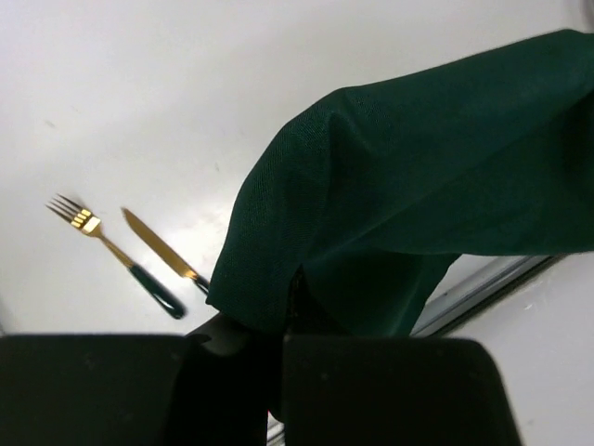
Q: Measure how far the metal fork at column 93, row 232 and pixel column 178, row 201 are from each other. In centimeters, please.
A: 10
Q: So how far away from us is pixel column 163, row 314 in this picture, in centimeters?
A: 42
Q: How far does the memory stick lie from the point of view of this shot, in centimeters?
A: Not in frame.
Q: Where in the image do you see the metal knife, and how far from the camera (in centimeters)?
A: column 153, row 244, 42 centimeters
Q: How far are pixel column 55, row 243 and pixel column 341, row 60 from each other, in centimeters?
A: 39
